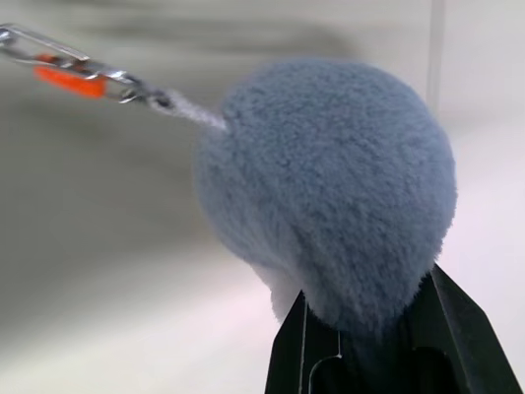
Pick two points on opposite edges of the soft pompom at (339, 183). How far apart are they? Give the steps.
Actual size ≈ 4.7 cm
Opposite edges: (226, 97), (436, 257)
Size in the image = √((436 - 226)² + (257 - 97)²) = 264 px
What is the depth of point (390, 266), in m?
0.07
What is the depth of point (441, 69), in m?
0.18
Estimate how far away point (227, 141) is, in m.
0.07
